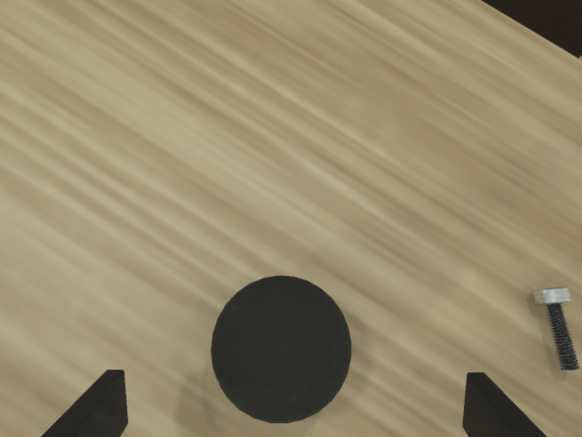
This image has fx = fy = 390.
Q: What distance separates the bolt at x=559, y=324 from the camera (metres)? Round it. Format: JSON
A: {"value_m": 0.14}
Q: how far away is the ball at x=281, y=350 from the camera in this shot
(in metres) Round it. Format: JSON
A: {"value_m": 0.09}
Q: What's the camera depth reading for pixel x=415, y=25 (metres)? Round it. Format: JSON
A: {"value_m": 0.18}
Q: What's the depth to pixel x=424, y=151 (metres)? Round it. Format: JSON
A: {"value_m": 0.16}
